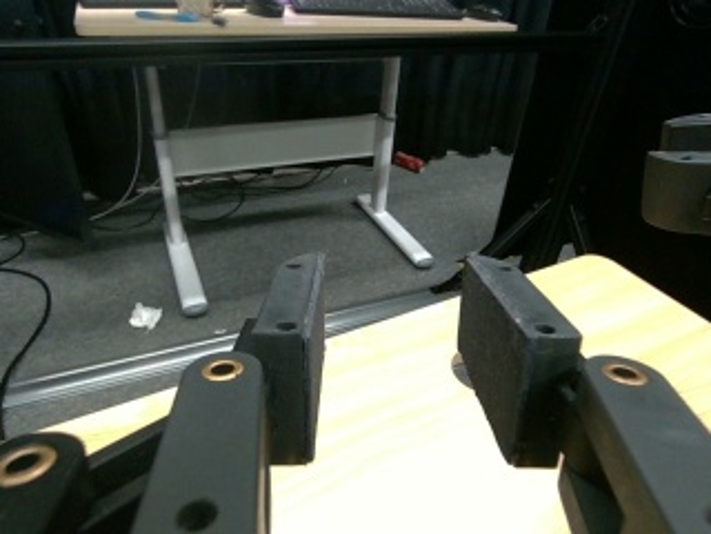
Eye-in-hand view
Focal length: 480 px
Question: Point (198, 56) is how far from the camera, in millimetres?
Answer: 823 mm.

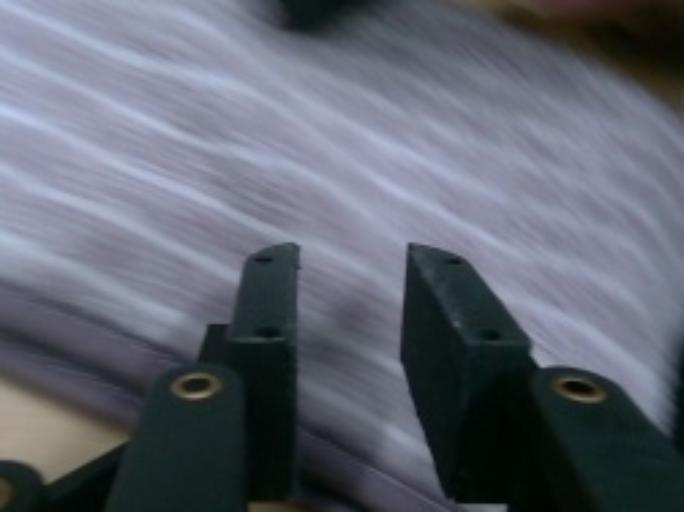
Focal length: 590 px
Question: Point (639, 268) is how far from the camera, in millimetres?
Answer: 173 mm.

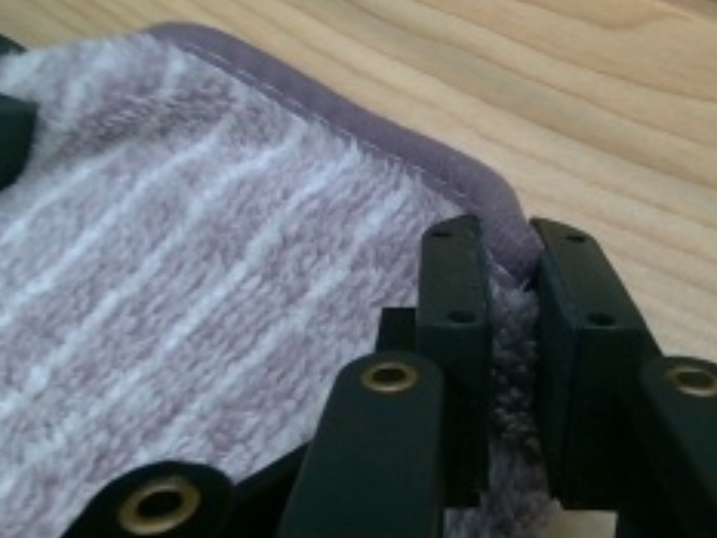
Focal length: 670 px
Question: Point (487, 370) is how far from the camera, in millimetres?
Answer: 73 mm.

